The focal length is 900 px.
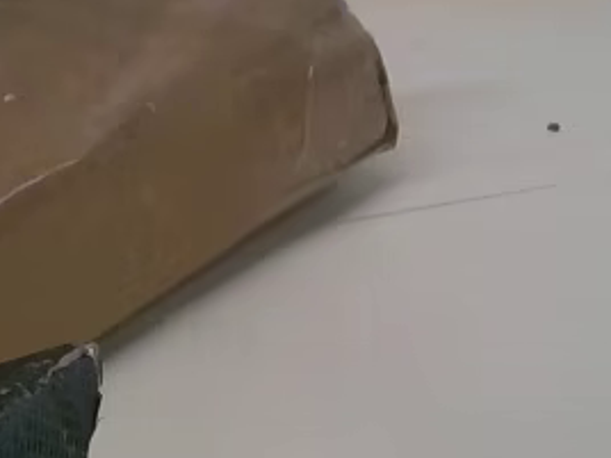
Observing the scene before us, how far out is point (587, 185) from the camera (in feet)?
0.903

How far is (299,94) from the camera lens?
246mm

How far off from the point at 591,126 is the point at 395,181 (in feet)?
0.259

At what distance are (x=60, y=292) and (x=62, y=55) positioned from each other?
0.053 metres

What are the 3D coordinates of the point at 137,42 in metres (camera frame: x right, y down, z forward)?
(-0.039, -0.044, 0.216)

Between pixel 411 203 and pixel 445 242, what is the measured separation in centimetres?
2.7

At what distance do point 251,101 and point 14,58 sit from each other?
62mm

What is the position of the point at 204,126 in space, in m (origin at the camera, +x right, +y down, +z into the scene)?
(-0.025, -0.025, 0.224)

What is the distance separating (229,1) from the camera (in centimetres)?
23.7

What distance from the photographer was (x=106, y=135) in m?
0.205

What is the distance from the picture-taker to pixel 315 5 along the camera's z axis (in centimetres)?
25.5

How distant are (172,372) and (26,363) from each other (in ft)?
0.379

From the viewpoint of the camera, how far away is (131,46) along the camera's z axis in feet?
0.706

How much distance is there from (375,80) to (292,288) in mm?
70

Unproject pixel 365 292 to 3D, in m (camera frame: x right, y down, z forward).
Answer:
(0.016, 0.017, 0.231)

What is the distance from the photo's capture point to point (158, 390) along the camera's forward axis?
20.2cm

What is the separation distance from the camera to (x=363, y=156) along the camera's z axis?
26.9 centimetres

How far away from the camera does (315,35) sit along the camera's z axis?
9.90 inches
